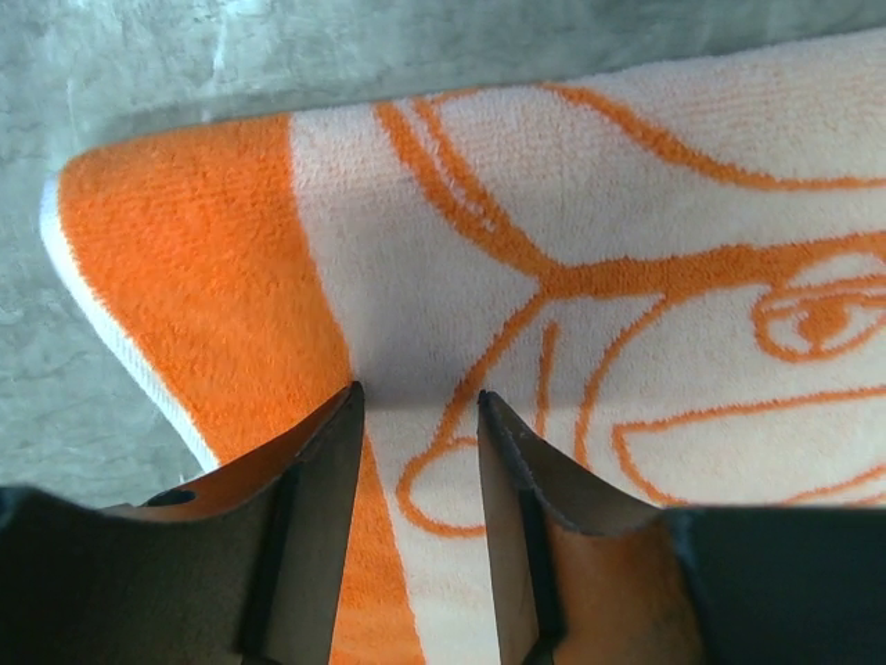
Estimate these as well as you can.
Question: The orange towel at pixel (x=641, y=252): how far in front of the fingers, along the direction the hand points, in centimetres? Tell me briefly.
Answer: Around 2 cm forward.

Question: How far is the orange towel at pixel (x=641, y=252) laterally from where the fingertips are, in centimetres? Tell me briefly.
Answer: 5 cm right to line up with the orange towel at pixel (x=641, y=252).

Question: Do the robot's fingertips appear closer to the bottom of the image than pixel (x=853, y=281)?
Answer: Yes.

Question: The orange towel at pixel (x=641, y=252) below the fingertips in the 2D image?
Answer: No.

